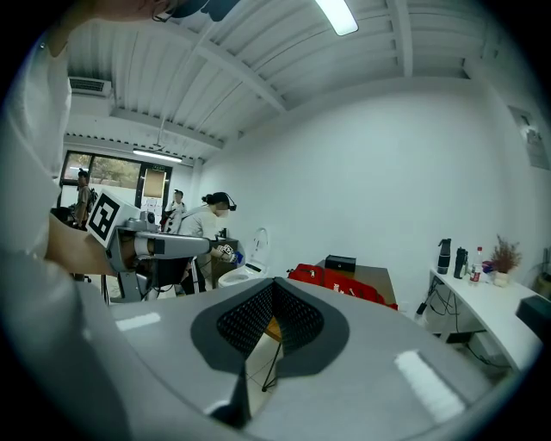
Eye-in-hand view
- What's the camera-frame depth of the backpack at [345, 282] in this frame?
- 53.3 cm
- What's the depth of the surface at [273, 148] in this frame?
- 173.1 cm
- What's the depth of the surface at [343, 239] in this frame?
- 113.2 cm
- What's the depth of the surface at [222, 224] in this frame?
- 244.6 cm
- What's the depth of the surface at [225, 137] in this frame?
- 255.2 cm
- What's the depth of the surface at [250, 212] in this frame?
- 194.3 cm
